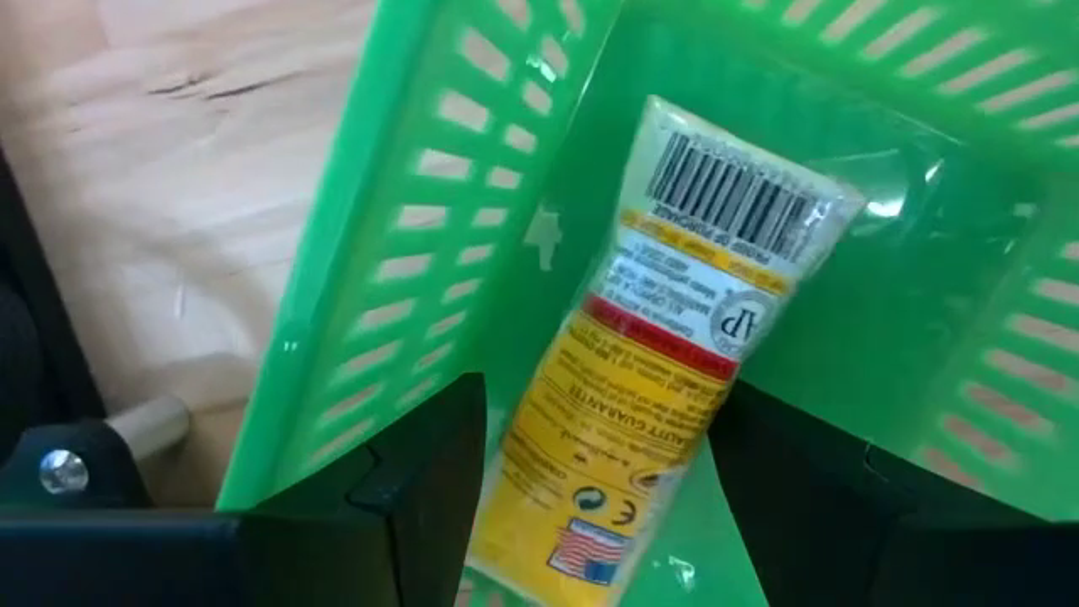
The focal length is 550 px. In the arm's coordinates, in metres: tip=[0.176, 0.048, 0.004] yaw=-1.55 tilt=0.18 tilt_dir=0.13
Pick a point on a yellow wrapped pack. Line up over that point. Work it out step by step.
Yellow wrapped pack: at (676, 321)
Going straight down, the gripper lands at: (593, 402)
Error right in the image ≈ 0.011 m
Error up in the image ≈ 0.021 m
Image right, in the arm's axes = (cos(yaw), sin(yaw)) = (cos(-1.55), sin(-1.55)) = (0.021, -1.000)
Image up, in the arm's axes = (-sin(yaw), cos(yaw)) = (1.000, 0.021)
Move = error right × image right + error up × image up = 0.011 × (0.021, -1.000) + 0.021 × (1.000, 0.021) = (0.021, -0.011) m
Goal = tip + move = (0.176, 0.048) + (0.021, -0.011) = (0.197, 0.037) m
Length of the move = √(0.021² + (-0.011)²) = 0.024 m
Lined up already (within 0.02 m)? 0.024 ≥ 0.02, so no
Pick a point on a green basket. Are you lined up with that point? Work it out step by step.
Green basket: at (422, 253)
Going straight down, the gripper lands at: (593, 402)
Error right in the image ≈ -0.026 m
Error up in the image ≈ 0.032 m
Image right, in the arm's axes = (cos(yaw), sin(yaw)) = (cos(-1.55), sin(-1.55)) = (0.021, -1.000)
Image up, in the arm's axes = (-sin(yaw), cos(yaw)) = (1.000, 0.021)
Move = error right × image right + error up × image up = -0.026 × (0.021, -1.000) + 0.032 × (1.000, 0.021) = (0.031, 0.027) m
Goal = tip + move = (0.176, 0.048) + (0.031, 0.027) = (0.207, 0.075) m
Length of the move = √(0.031² + 0.027²) = 0.041 m
Lined up (within 0.02 m)? 0.041 ≥ 0.02, so no
